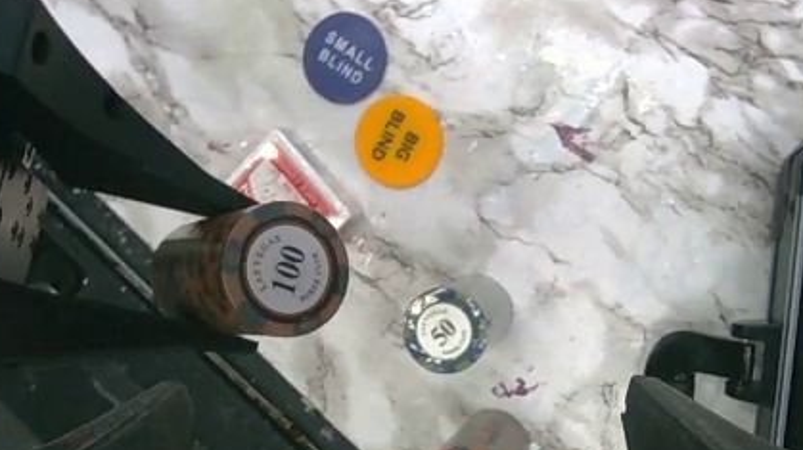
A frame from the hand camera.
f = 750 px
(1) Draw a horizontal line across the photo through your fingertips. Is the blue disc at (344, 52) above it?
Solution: Yes.
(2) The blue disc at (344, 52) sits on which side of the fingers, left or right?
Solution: Looks like left.
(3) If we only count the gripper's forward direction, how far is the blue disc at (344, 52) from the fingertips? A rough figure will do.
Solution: 28 centimeters from the fingertips.
